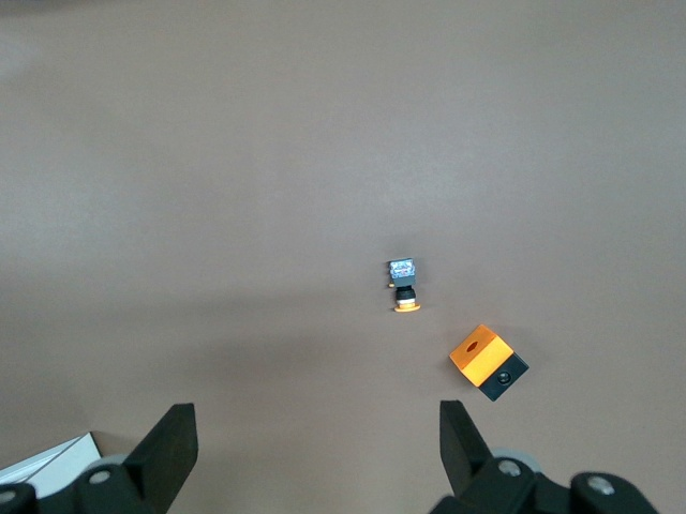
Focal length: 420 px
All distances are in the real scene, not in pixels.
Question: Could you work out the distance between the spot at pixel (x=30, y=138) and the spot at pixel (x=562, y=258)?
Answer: roughly 836 millimetres

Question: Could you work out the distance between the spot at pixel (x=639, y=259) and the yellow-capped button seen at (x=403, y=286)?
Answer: roughly 366 millimetres

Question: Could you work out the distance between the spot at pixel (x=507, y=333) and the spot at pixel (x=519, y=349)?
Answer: roughly 32 millimetres

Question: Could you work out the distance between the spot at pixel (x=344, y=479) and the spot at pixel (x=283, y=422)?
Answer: roughly 136 millimetres

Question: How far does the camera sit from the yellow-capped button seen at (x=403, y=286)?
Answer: roughly 616 millimetres

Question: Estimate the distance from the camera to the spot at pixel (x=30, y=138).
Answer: roughly 631 millimetres

